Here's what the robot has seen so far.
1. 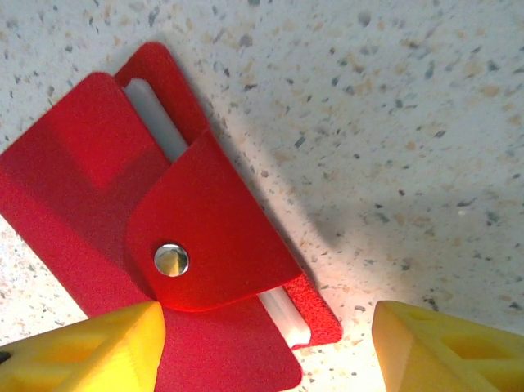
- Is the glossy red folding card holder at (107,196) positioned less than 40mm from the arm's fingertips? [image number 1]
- no
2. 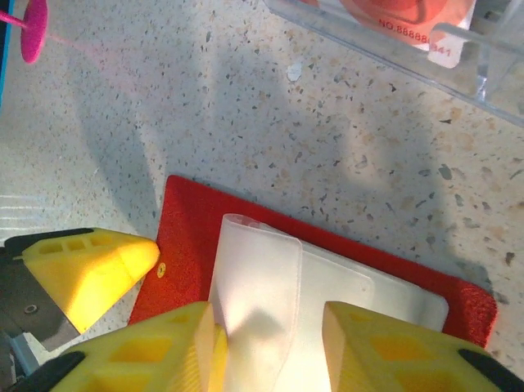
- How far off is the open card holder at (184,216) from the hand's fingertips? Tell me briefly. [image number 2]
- It's 94mm.
